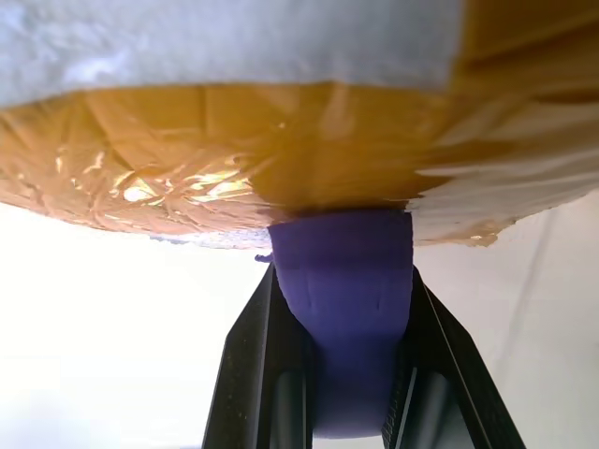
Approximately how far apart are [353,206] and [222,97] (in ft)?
0.092

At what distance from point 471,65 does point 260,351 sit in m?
0.050

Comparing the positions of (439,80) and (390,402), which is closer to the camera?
(439,80)

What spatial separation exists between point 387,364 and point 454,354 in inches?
0.47

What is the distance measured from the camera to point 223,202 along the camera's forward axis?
6.2cm

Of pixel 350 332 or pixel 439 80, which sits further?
pixel 350 332

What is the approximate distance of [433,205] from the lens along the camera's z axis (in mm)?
65

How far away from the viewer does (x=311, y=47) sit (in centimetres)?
4.0

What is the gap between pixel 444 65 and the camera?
41 mm

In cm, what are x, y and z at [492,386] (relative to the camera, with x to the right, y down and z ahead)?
(3.2, 2.7, 6.0)

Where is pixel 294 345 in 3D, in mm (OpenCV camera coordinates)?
(-1, 20, 61)

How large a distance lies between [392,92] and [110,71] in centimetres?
3.3

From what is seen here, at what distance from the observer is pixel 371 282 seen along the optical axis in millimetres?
60

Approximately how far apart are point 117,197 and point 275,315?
3.8cm

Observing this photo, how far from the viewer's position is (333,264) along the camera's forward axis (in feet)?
0.198

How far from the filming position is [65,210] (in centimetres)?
7.7

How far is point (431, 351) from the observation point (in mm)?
62

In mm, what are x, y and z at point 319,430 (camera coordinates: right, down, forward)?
(4, 41, 73)

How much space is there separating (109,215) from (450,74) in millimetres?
70

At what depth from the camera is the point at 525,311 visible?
0.293 metres

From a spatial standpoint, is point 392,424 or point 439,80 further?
point 392,424
